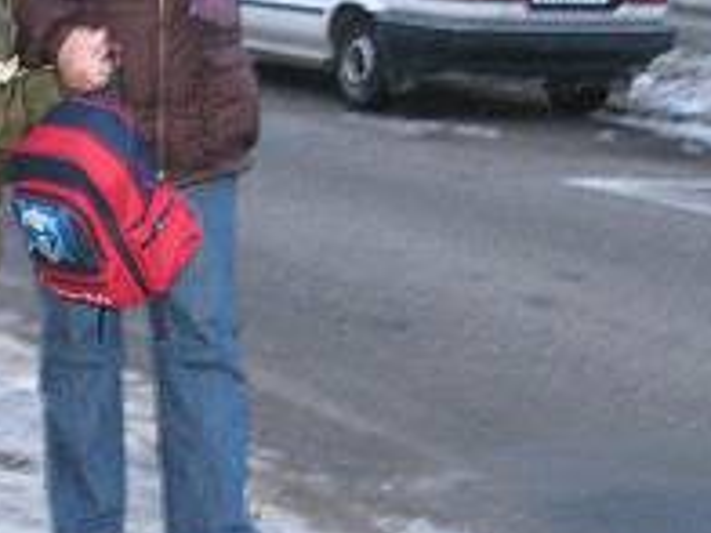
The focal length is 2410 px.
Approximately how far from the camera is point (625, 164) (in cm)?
1288

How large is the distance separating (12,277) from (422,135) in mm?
5264

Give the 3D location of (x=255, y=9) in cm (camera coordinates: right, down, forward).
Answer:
(-65, -169, 1581)

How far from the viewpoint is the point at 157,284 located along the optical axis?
15.0ft

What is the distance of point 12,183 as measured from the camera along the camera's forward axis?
4654 millimetres

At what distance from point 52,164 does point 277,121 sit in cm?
963

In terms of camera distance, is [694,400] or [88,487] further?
[694,400]

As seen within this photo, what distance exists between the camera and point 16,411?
255 inches

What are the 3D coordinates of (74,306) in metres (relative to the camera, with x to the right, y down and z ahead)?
(-0.56, 0.08, 4.77)

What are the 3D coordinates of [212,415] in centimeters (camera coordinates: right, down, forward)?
(-29, 30, 486)

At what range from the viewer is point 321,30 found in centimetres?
1521

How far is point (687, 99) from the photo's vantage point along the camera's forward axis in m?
15.5

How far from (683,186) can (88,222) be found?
7882 mm

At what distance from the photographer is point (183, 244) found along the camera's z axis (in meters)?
4.59

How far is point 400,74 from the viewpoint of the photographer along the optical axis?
47.4 ft

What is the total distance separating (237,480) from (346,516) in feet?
3.12

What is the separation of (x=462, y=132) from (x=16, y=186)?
9422mm

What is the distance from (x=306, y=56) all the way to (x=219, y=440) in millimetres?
10681

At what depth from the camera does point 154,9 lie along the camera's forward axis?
4667 mm
